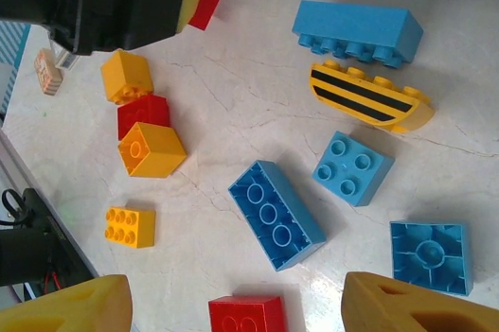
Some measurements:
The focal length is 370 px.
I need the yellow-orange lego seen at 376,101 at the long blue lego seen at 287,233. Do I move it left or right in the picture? Left
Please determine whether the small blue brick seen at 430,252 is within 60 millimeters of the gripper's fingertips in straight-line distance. No
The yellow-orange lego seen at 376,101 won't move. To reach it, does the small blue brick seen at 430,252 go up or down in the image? Up
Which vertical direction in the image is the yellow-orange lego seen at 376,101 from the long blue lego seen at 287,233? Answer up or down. Up
